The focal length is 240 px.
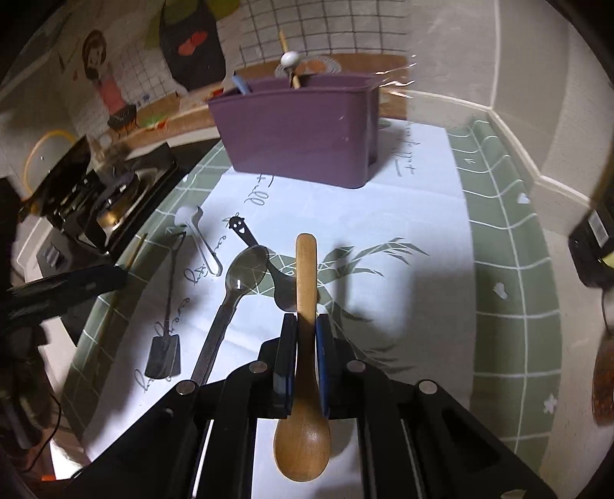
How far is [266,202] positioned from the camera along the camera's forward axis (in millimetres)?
247

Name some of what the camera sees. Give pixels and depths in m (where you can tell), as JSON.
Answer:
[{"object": "green grid-patterned mat", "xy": [499, 268], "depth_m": 0.154}, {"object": "small black spatula", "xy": [166, 329], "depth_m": 0.177}, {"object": "white spoon", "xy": [195, 234], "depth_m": 0.240}, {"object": "clear plastic spoon", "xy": [234, 299]}, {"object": "wooden spoon", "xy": [304, 345], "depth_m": 0.107}, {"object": "white printed sheet", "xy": [383, 214], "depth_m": 0.209}]

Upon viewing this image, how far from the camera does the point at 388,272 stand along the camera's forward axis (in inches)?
6.91

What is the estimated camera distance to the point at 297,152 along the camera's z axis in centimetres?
22.7

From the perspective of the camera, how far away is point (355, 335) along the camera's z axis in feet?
0.501

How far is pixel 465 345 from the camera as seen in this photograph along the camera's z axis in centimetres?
13.0

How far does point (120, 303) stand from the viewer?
20.2cm

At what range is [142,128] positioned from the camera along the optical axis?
494mm

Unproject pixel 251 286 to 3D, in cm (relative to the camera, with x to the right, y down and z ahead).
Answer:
(-4.5, 2.1, 18.9)

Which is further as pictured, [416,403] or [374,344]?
[374,344]

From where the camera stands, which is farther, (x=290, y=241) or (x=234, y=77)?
(x=234, y=77)

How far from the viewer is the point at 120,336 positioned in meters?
0.180

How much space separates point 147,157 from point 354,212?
0.353 m

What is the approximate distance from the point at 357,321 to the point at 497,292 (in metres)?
0.121

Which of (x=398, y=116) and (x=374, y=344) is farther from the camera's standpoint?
(x=398, y=116)

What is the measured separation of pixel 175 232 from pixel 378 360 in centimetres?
25.1

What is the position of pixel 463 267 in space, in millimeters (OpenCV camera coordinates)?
(130, 6, 164)

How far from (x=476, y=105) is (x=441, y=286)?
329mm
